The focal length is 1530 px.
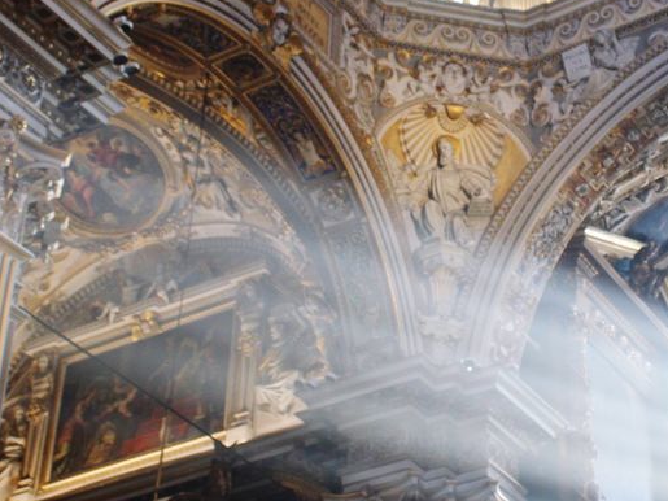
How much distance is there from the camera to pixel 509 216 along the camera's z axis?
13.8m

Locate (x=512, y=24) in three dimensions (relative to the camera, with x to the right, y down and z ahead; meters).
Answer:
(1.71, -2.17, 14.46)

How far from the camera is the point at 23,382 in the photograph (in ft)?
57.6

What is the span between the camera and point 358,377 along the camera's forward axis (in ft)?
43.3

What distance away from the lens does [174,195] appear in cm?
1554

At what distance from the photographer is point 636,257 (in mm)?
16019

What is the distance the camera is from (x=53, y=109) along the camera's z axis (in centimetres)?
917

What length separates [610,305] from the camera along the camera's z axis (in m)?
15.9

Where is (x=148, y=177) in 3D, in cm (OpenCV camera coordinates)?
(-181, -73, 1533)

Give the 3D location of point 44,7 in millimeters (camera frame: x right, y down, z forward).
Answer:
(-1645, -1395, 8919)

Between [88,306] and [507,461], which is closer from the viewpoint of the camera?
[507,461]

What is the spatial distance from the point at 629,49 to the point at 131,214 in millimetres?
5345

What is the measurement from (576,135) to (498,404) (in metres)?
2.62

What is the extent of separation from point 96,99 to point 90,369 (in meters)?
8.23

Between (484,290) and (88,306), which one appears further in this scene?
(88,306)

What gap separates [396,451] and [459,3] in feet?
14.4

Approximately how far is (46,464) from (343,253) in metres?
5.07

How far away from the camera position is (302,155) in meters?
13.4

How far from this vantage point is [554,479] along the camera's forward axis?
45.6ft

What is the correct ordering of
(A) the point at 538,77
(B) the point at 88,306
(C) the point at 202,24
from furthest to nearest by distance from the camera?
(B) the point at 88,306, (A) the point at 538,77, (C) the point at 202,24

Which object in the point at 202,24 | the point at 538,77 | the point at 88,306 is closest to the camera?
the point at 202,24

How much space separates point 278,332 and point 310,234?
2287mm

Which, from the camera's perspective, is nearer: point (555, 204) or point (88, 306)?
point (555, 204)
